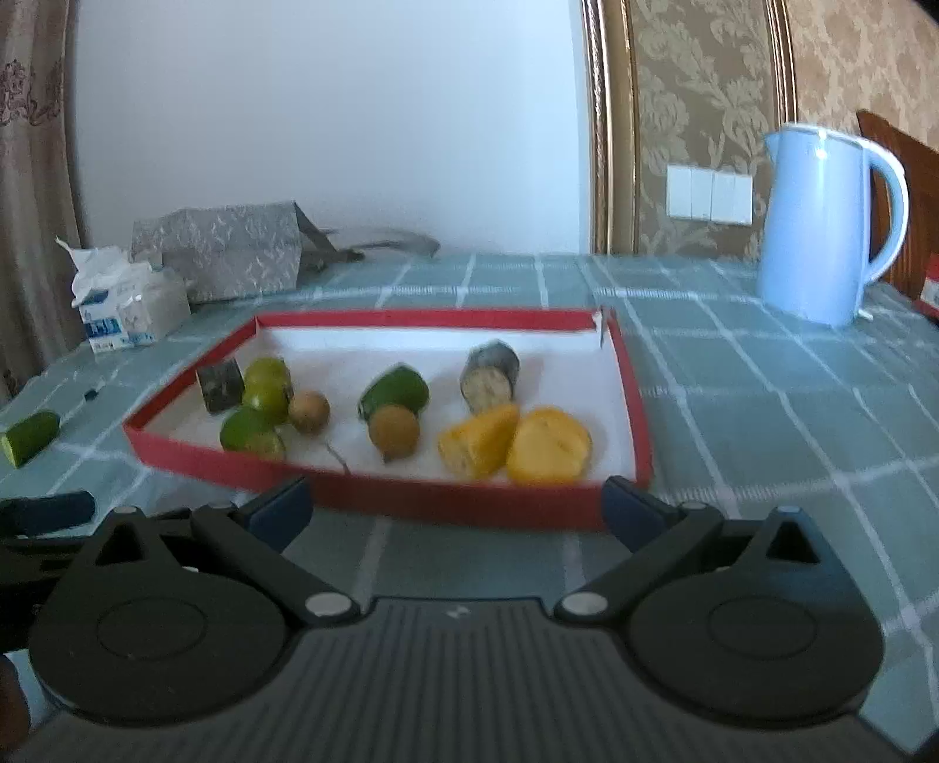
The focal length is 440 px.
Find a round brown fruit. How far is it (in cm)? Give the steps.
Position in the image: (392, 425)
Edge pixels: (388, 405), (400, 458)
Apparent span = sqrt((400 - 388)^2 + (458 - 405)^2) = 54 px
Physical span ≈ 3.1 cm
Depth = focal length * physical span / apparent span = 440 * 3.1 / 54 = 25.3 cm
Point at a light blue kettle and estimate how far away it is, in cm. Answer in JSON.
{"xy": [816, 266], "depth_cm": 37.0}
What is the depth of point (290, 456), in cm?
25.2
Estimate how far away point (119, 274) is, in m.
0.415
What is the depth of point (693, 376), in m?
0.306
